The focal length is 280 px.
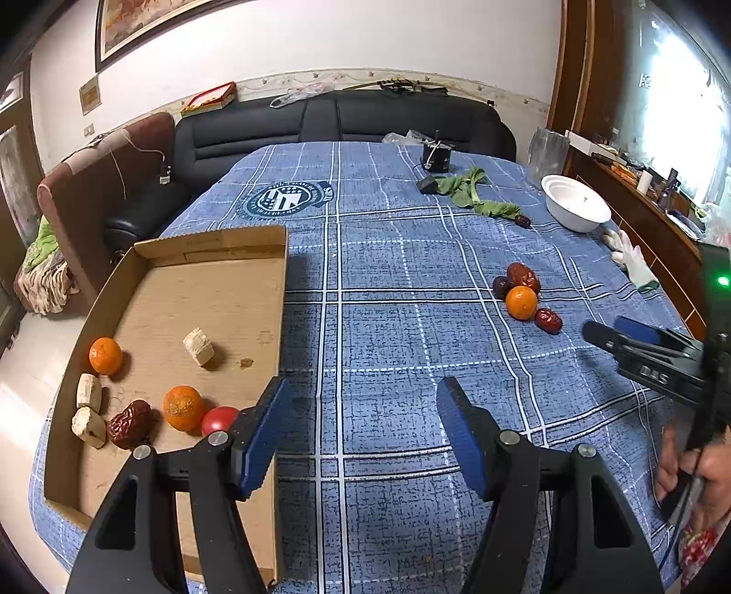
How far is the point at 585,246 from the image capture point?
356mm

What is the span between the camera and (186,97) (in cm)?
110.0

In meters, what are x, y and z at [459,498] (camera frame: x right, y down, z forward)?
(0.061, 0.122, 0.141)

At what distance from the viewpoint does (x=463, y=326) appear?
24.0 cm

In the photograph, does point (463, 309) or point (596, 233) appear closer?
point (463, 309)

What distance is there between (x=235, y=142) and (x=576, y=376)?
1551 millimetres

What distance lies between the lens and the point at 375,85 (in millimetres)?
1101

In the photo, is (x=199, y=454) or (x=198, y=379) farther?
(x=198, y=379)

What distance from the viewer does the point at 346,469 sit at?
0.157 m

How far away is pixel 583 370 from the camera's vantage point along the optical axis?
20.3cm

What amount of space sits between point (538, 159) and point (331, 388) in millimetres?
599

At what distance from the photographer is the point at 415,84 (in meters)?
1.099

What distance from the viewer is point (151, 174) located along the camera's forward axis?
3.622 feet

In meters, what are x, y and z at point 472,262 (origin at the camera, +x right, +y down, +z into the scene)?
(0.123, -0.051, 0.300)

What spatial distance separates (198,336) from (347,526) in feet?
0.551

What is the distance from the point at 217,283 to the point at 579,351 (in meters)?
0.374

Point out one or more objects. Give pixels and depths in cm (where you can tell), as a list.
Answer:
- wrinkled red date [130, 423]
- blue plaid tablecloth [389, 274]: 28.5 cm
- red tomato [218, 419]: 14.5 cm
- shallow brown cardboard tray [151, 293]: 24.4 cm
